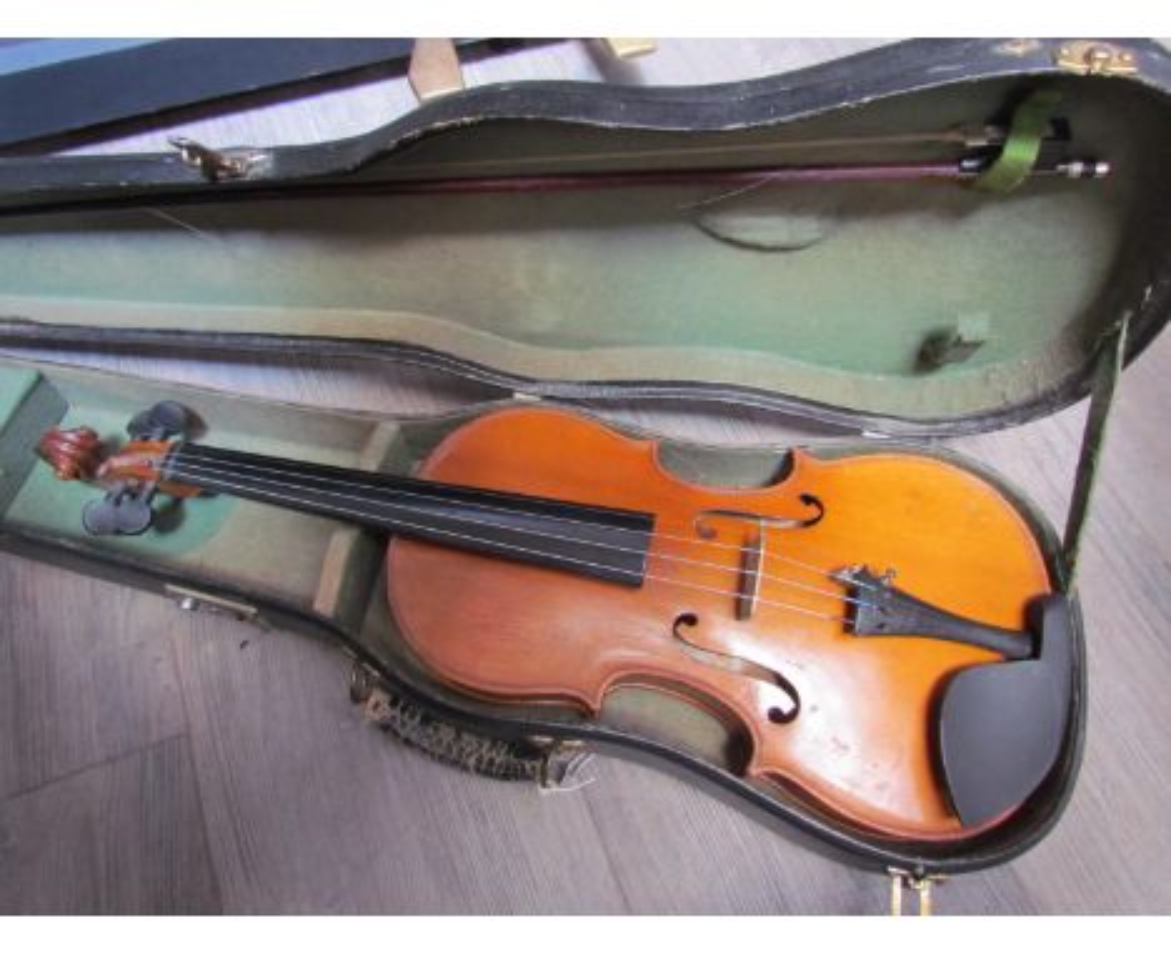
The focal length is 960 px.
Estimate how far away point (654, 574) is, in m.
0.52
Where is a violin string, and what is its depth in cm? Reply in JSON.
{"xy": [559, 519], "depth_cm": 51.5}
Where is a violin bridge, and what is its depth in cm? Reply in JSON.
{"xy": [751, 576], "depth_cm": 50.7}
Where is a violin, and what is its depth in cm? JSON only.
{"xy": [691, 599], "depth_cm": 51.1}
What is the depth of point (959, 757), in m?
0.47
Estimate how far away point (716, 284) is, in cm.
55.4
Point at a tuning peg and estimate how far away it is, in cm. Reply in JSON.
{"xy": [121, 511], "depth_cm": 54.6}
